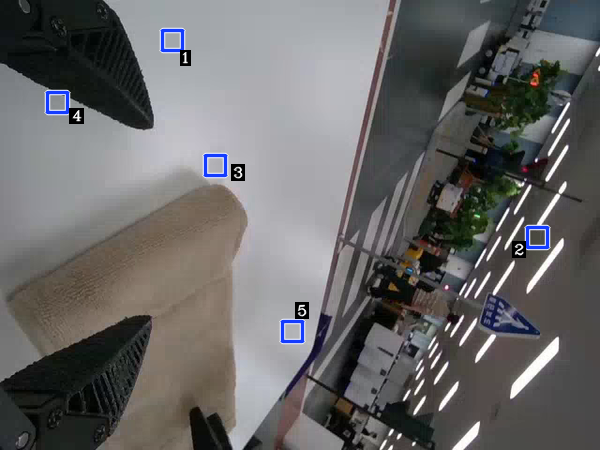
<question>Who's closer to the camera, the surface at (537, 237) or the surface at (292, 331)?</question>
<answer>the surface at (292, 331)</answer>
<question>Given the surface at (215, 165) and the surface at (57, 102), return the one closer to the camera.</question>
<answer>the surface at (57, 102)</answer>
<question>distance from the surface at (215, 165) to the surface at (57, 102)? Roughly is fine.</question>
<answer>6 inches</answer>
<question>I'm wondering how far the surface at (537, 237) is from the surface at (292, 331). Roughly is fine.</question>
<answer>301 inches</answer>
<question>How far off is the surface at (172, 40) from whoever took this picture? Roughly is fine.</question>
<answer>10 inches</answer>
